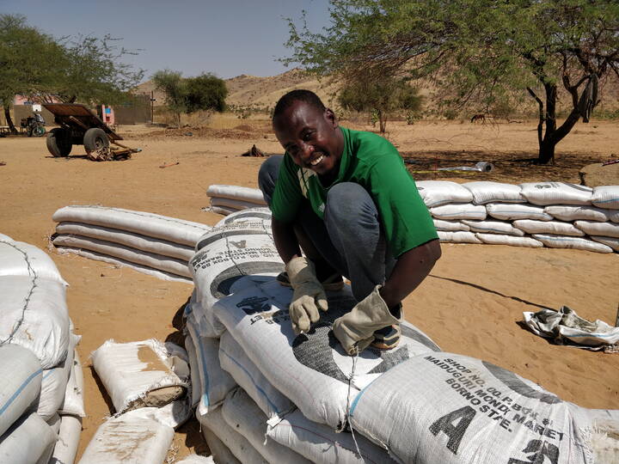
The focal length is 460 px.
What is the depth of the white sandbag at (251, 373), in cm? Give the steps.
Opposite edges: (219, 339), (287, 414)
True size: about 37.1 cm
Apparent size = sqrt((287 - 219)^2 + (414 - 339)^2) = 101 px
Depth = focal length * true size / apparent size = 460 * 37.1 / 101 = 169.0 cm
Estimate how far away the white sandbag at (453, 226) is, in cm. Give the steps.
Opposite edges: (434, 224), (469, 227)
True size: about 37.4 cm
Apparent size = sqrt((469 - 434)^2 + (227 - 224)^2) = 35 px
Depth = focal length * true size / apparent size = 460 * 37.4 / 35 = 491.5 cm
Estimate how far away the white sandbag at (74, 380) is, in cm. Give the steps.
Opposite edges: (75, 351), (64, 414)
True size: about 27.4 cm
Apparent size = sqrt((75 - 64)^2 + (414 - 351)^2) = 64 px
Depth = focal length * true size / apparent size = 460 * 27.4 / 64 = 196.9 cm
